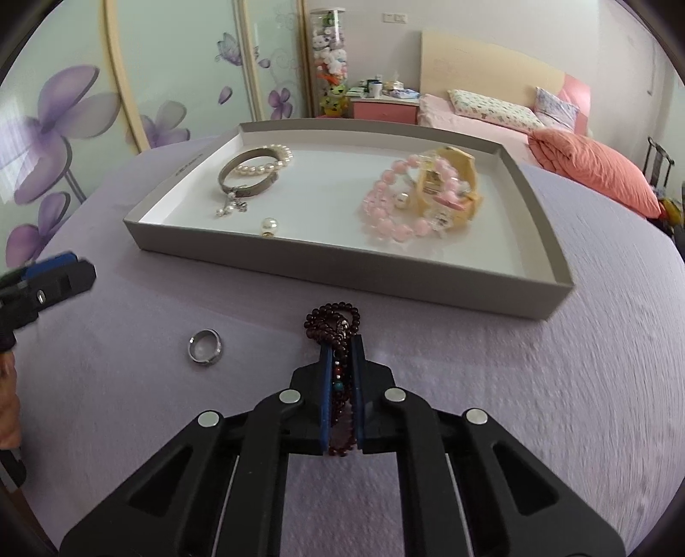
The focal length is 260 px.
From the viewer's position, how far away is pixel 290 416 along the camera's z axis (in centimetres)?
6.9

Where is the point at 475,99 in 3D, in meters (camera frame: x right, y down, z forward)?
(0.889, -1.185, 1.292)

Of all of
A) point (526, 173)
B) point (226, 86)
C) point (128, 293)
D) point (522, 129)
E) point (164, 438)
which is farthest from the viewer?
point (522, 129)

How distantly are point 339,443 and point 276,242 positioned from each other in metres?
0.10

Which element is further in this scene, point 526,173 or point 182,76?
point 182,76

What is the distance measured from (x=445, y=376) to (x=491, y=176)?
22.3 centimetres

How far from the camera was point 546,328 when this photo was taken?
127 millimetres

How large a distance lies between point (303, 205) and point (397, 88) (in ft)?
6.22

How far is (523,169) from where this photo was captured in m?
0.26

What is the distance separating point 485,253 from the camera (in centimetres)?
16.6

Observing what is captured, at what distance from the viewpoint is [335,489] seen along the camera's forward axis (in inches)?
3.42

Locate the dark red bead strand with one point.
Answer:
[334,319]

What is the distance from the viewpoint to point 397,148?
266 millimetres

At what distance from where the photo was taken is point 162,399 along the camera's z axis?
0.11 m

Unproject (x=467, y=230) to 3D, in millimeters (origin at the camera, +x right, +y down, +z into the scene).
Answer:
(95, -36, 181)

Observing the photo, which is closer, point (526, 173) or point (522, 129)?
point (526, 173)

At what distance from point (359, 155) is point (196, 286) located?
0.20 m

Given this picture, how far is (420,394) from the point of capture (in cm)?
11.3
